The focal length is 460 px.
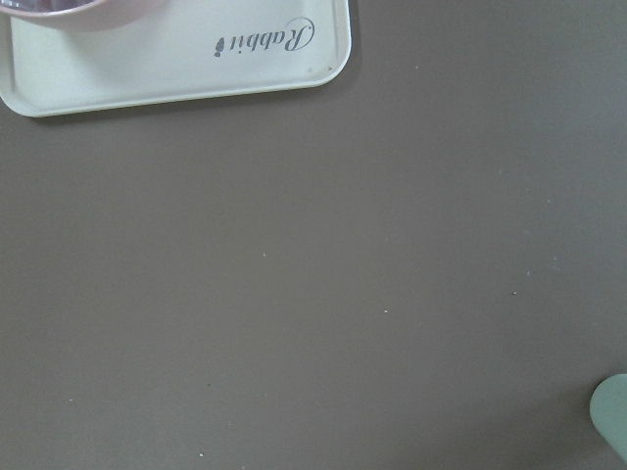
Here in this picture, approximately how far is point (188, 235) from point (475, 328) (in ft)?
0.84

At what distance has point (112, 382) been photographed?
0.40 metres

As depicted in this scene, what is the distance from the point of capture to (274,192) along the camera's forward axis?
1.286 feet

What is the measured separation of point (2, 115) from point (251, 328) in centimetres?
29.2

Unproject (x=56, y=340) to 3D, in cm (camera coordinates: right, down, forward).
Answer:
(-22.7, 9.1, 40.1)

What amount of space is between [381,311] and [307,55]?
226 millimetres

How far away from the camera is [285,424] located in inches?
15.40

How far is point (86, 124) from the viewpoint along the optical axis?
40.1 cm

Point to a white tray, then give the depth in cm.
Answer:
(177, 59), 39.1 cm

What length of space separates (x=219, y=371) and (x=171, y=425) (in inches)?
2.51

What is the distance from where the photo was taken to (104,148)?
1.311ft

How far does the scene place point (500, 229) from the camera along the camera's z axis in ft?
1.25

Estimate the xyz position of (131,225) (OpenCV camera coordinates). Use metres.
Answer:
(-0.159, -0.010, 0.398)

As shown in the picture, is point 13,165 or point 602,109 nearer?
point 602,109

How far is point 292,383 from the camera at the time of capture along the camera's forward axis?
15.39 inches

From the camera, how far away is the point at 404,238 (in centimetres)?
38.6
